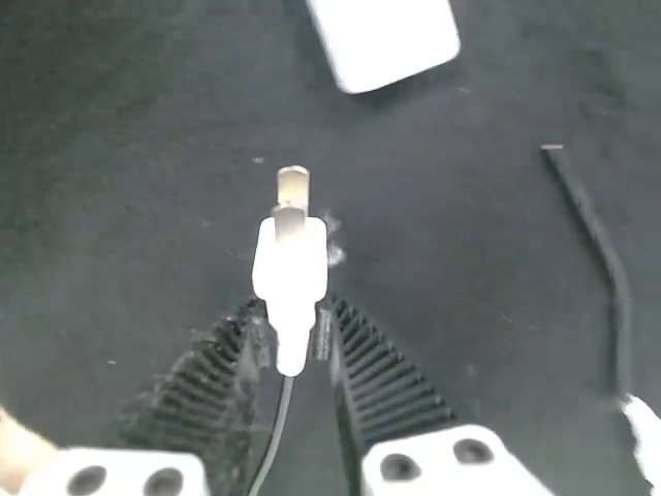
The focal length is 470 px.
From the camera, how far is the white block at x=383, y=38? ~12.4 centimeters
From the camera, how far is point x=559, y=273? ~18.5 centimeters
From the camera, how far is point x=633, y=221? ~18.4 centimeters
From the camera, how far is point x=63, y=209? ~14.1 centimeters
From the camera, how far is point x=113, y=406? ~16.4 centimeters
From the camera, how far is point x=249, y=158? ~14.6 centimeters
